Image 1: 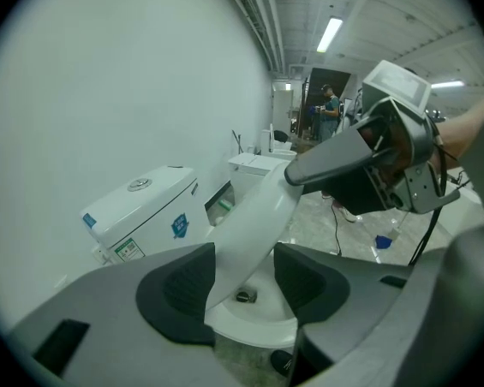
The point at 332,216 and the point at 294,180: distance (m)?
1.393 m
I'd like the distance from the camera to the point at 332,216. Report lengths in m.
1.157 m
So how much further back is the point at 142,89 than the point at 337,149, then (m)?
0.337 m
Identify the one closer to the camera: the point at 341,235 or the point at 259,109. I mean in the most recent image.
The point at 341,235
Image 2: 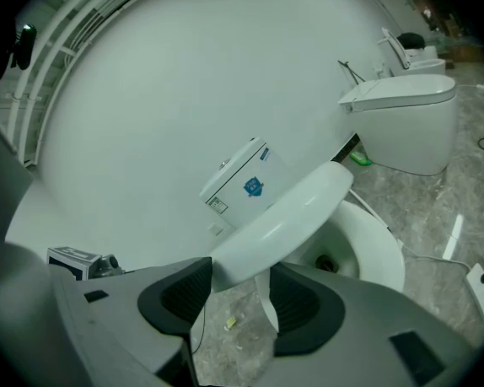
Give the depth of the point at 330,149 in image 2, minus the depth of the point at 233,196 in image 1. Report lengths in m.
-0.594 m
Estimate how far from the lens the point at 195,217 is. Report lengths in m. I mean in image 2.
0.917 m
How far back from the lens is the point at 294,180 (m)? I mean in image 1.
0.108 m
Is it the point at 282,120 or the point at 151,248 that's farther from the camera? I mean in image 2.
The point at 151,248
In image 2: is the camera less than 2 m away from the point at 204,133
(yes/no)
Yes
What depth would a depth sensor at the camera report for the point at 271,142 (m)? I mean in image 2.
0.835 m
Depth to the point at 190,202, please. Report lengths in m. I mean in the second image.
0.877 m
